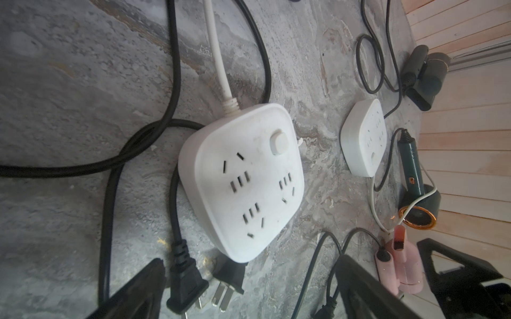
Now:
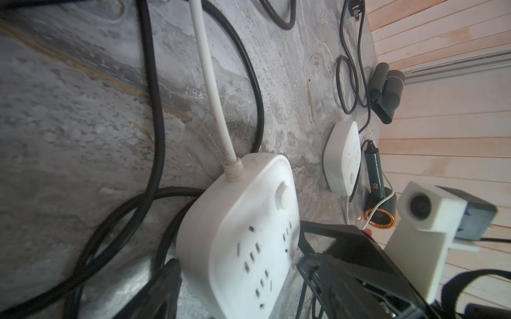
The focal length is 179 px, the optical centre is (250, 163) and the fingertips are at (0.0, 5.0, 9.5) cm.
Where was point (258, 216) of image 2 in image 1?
[249, 148]
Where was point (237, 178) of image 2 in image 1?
[231, 113]
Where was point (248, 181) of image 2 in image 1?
[240, 115]
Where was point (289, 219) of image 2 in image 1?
[289, 170]
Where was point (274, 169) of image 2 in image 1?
[269, 114]
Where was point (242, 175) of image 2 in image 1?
[236, 111]
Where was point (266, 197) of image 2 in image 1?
[258, 134]
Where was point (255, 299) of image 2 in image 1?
[241, 222]
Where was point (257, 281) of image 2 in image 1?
[245, 208]
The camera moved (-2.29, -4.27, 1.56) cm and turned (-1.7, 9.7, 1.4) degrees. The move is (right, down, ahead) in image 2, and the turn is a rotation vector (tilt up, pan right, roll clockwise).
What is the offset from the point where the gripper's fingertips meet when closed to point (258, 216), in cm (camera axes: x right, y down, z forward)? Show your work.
In image 1: (249, 148)
Lens distortion: small
Corrected for the turn = (249, 148) rotated by (1.7, -9.7, -1.4) degrees = (218, 143)
Parallax in y = 143 − 216 = -73 px
Pixels from centre = 143 − 163 = -20 px
Depth = (focal length × move down − pixels from centre × move ahead) ÷ parallax = (179 × (-4.27) − (-20) × 1.56) ÷ (-73) = (-764.33 − (-31.2)) ÷ (-73) = -733.13 ÷ (-73) = 10.0 cm
Right of the camera ≈ 0.4 cm
Down from the camera ≈ 2.8 cm
From the fingertips = (right, down, depth) − fingertips = (0.4, 2.8, 10.0) − (0.0, 5.0, 9.5) = (0.4, -2.2, 0.5) cm
If I closed now, would that point be between the fingertips? maybe
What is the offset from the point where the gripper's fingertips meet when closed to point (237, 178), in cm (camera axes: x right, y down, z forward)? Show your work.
In image 1: (231, 113)
Lens distortion: small, but non-square pixels can throw off triangulation
Depth ≈ 10.1 cm
Right of the camera = (x − centre x) × depth ÷ focal length = (237 − 250) × 10.1 ÷ 179 = -0.7 cm
Down from the camera = (y − centre y) × depth ÷ focal length = (178 − 163) × 10.1 ÷ 179 = 0.8 cm
From the fingertips = (right, down, depth) − fingertips = (-0.7, 0.8, 10.1) − (0.0, 5.0, 9.5) = (-0.7, -4.2, 0.6) cm
If I closed now, would that point be between the fingertips? no
